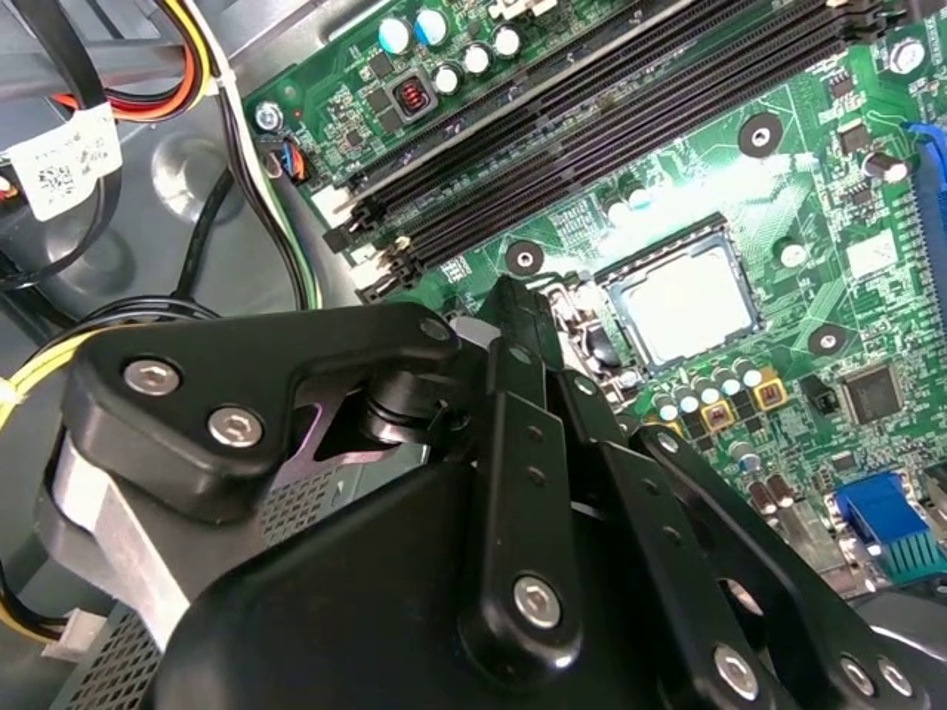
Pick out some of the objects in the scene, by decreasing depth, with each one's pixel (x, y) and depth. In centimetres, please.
green motherboard: [764, 286], 18.7 cm
black RAM slot: [428, 252], 17.8 cm
black RAM slot: [700, 90], 15.6 cm
black RAM slot: [681, 30], 14.8 cm
yellow black cable bundle: [169, 104], 14.1 cm

